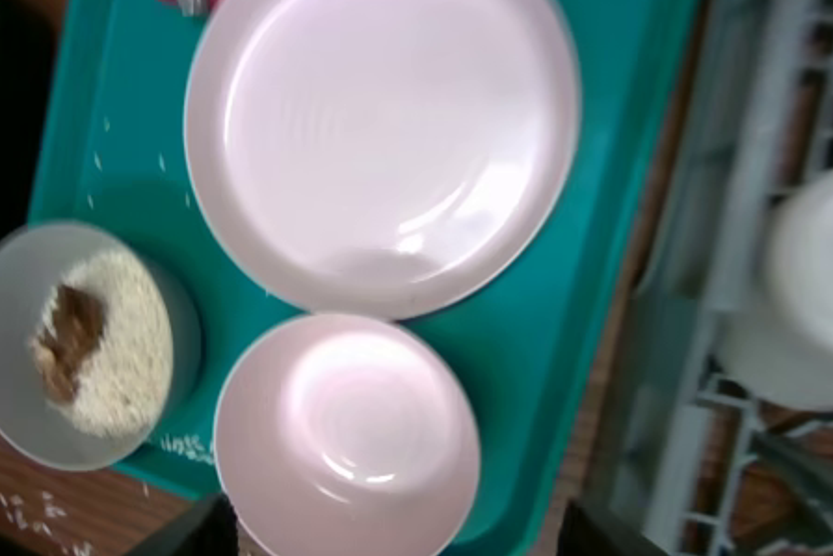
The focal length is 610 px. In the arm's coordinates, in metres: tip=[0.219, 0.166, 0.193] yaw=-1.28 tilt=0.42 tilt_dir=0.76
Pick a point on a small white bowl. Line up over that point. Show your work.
Small white bowl: pixel (344, 421)
Going straight down, the gripper lands at: (478, 354)
Gap right in the image ~ -0.066 m
Gap up in the image ~ -0.036 m
Image right, in the arm's axes = (cos(yaw), sin(yaw)) = (cos(-1.28), sin(-1.28)) = (0.287, -0.958)
Image up, in the arm's axes = (-sin(yaw), cos(yaw)) = (0.958, 0.287)
Move = gap right * image right + gap up * image up = -0.066 * (0.287, -0.958) + (-0.036) * (0.958, 0.287) = (-0.053, 0.053) m
Goal = tip + move = (0.219, 0.166) + (-0.053, 0.053) = (0.166, 0.219) m
Distance to move = sqrt((-0.053)**2 + 0.053**2) = 0.075 m
Already lined up (within 0.02 m)? 0.075 >= 0.02, so no
